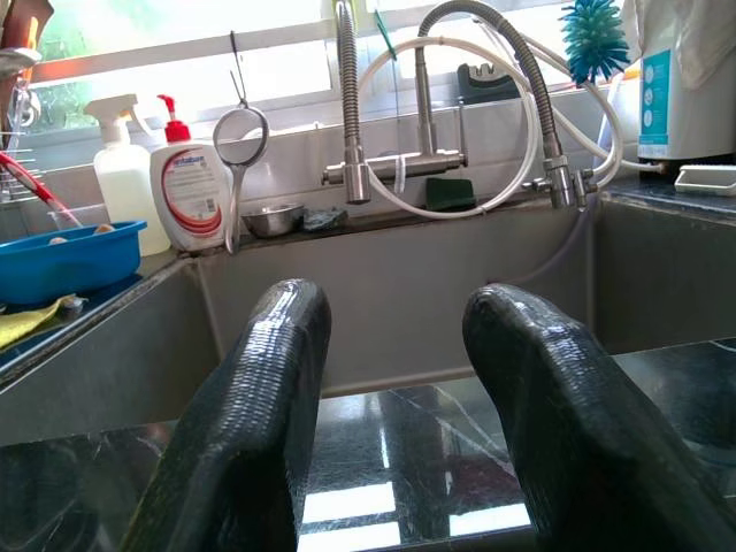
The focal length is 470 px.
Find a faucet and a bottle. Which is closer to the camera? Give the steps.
Faucet: at (568, 189), depth ≈ 46.1 cm
Bottle: at (123, 161), depth ≈ 57.2 cm
Depths: 46.1 < 57.2
Answer: faucet
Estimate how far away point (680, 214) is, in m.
0.43
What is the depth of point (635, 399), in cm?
6.1
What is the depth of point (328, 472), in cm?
13.5
